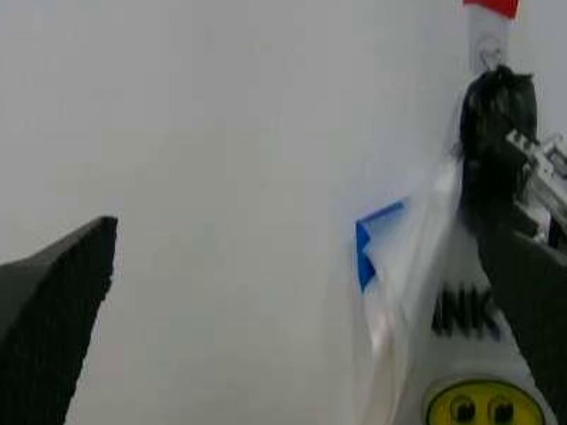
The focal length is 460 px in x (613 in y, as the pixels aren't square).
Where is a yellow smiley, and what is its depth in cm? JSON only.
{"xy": [485, 422], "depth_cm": 46.2}
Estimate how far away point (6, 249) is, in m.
0.440
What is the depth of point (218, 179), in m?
0.454
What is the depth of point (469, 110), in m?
0.449
